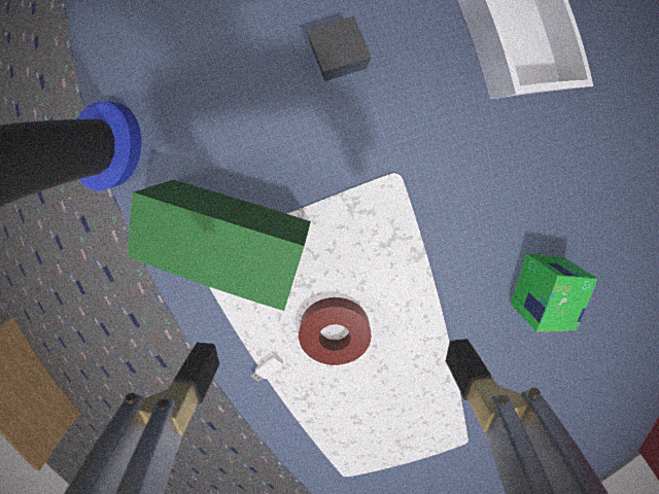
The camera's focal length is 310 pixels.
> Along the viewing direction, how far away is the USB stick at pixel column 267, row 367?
31.8 cm
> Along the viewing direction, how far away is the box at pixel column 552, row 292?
23.3 cm
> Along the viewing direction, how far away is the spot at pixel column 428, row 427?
36.9 cm
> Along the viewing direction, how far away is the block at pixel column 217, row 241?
20.9 cm
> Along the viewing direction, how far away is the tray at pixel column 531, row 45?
20.9 cm
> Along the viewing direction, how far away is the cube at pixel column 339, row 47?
19.3 cm
